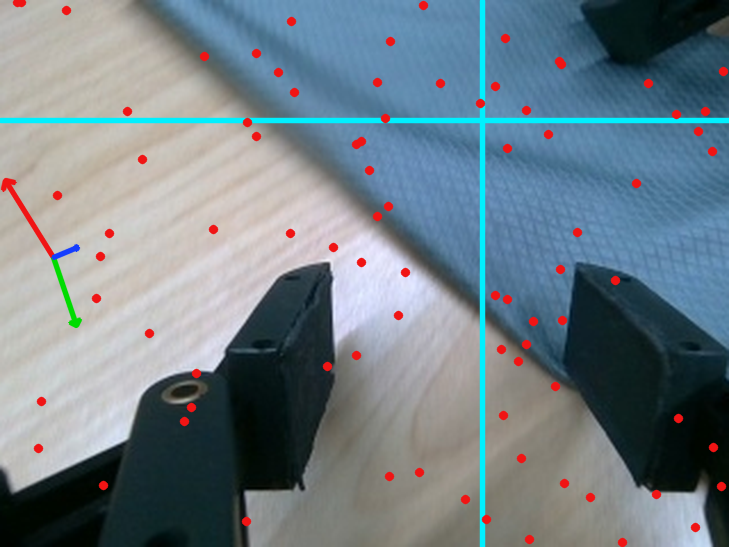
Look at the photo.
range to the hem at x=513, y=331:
10.7 centimeters
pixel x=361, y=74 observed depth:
15.0 centimeters
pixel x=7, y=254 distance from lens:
13.4 centimeters
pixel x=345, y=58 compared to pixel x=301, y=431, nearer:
Pixel x=301, y=431
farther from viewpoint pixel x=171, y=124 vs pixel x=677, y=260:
Pixel x=171, y=124
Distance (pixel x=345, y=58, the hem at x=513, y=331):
10.0 centimeters
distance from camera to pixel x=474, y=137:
13.5 centimeters
